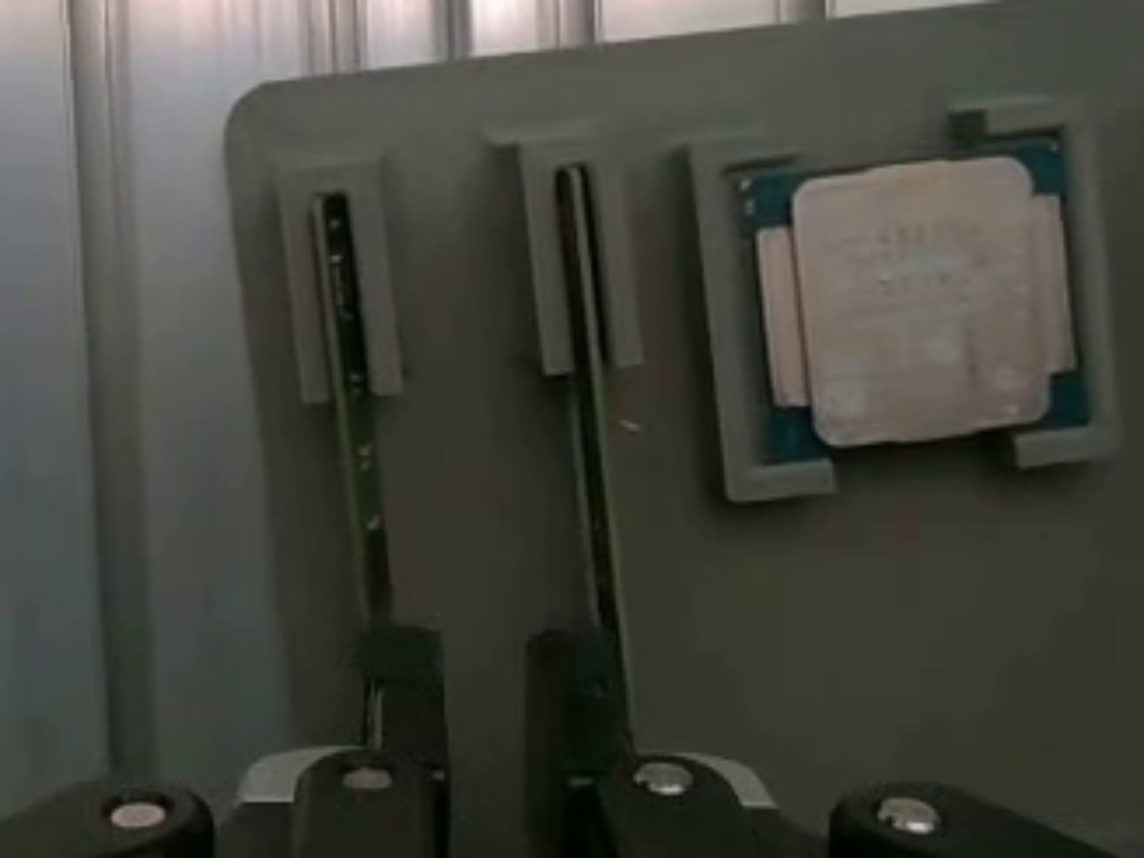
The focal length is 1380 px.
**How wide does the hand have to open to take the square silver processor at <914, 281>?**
about 4.9 centimetres

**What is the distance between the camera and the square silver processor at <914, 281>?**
about 21.4 centimetres

